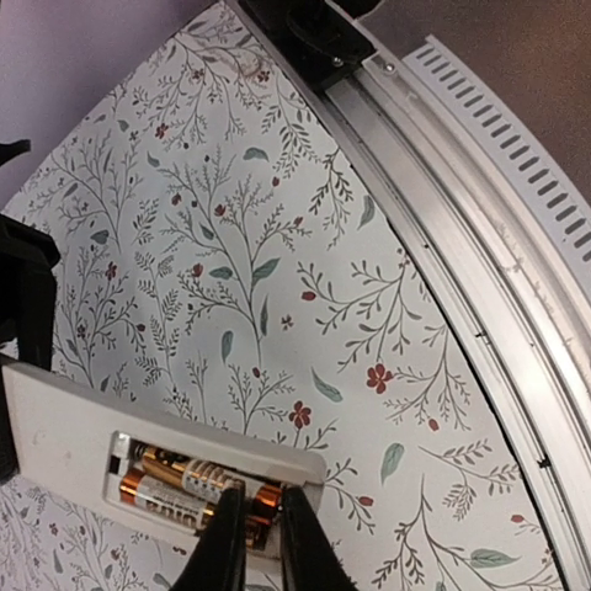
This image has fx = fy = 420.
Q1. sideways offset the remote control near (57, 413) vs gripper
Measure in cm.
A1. My estimate is 6.4 centimetres left.

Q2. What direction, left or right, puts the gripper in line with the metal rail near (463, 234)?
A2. I'd say right.

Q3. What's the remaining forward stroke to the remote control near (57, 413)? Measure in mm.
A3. 27 millimetres from the fingertips.

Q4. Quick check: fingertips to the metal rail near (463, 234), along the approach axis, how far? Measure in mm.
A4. 192 millimetres.

